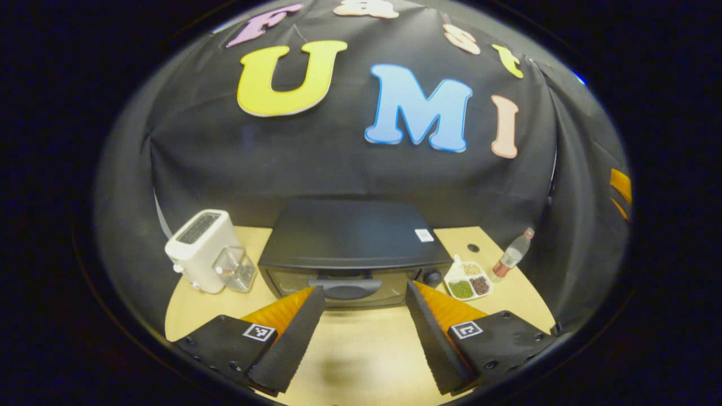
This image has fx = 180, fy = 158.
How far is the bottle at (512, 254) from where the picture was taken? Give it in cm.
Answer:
Depth: 37.1 centimeters.
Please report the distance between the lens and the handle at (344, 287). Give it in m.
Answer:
It's roughly 0.221 meters from the lens.
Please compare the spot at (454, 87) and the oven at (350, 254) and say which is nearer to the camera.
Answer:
The oven at (350, 254) sits closer.
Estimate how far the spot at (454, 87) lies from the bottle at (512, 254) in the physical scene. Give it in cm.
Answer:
Approximately 65.6 centimeters.
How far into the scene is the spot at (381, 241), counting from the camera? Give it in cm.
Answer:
Maybe 30.7 centimeters.
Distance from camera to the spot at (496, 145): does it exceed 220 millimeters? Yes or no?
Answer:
yes
